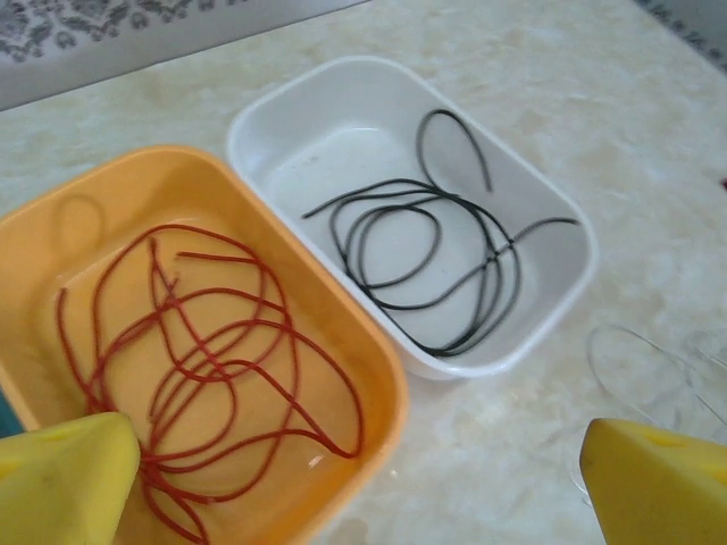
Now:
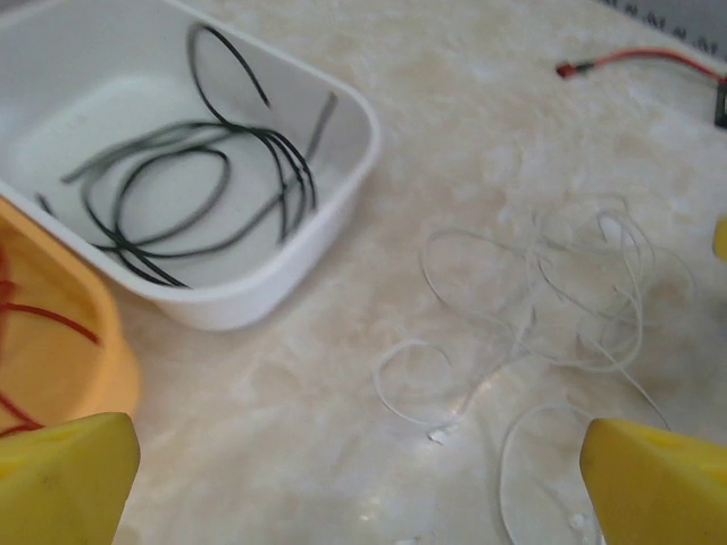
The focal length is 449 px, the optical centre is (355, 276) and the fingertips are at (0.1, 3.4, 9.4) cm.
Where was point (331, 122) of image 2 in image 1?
[549, 225]
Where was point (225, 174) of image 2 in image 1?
[437, 237]
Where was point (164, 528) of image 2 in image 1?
[383, 527]
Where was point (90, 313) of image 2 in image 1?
[352, 359]
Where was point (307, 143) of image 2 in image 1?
[517, 231]
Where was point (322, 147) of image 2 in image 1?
[530, 238]
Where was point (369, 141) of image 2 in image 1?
[590, 261]
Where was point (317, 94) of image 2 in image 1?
[550, 206]
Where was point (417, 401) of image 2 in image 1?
[576, 469]
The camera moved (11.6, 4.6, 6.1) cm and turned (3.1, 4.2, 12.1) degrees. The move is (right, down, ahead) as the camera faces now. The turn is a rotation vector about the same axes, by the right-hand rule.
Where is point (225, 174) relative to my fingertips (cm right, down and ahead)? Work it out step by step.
Same point in image 1: (437, 237)
Lens distortion: small
With the camera's turn undone = (437, 237) rotated by (-3.1, -4.2, -12.1) degrees = (396, 249)
Parallax in x = 396 − 225 = 171 px
Pixels from centre = 396 − 355 = 41 px
Depth = (focal length × move right − pixels from centre × move ahead) ÷ parallax = (449 × 11.6 − 41 × 6.1) ÷ 171 = (5208.4 − 250.1) ÷ 171 = 4958.3 ÷ 171 = 29.0 cm
Right of the camera = (x − centre x) × depth ÷ focal length = (225 − 355) × 29.0 ÷ 449 = -8.4 cm
Down from the camera = (y − centre y) × depth ÷ focal length = (174 − 276) × 29.0 ÷ 449 = -6.6 cm
From the fingertips = (right, down, depth) − fingertips = (-8.4, -6.6, 29.0) − (0.1, 3.4, 9.4) = (-8.5, -10.0, 19.6) cm
Is that point where the fingertips would close? no
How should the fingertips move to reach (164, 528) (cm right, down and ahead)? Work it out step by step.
Same point in image 1: (383, 527)
Lens distortion: small
With the camera's turn undone = (383, 527) rotated by (-3.1, -4.2, -12.1) degrees = (407, 550)
Parallax in x = 407 − 164 = 243 px
Pixels from centre = 407 − 355 = 52 px
Depth = (focal length × move right − pixels from centre × move ahead) ÷ parallax = (449 × 11.6 − 52 × 6.1) ÷ 243 = (5208.4 − 317.2) ÷ 243 = 4891.2 ÷ 243 = 20.1 cm
Right of the camera ≈ -8.7 cm
Down from the camera ≈ 11.5 cm
From the fingertips = (right, down, depth) − fingertips = (-8.7, 11.5, 20.1) − (0.1, 3.4, 9.4) = (-8.8, 8.1, 10.7) cm
Is that point where the fingertips would close? no
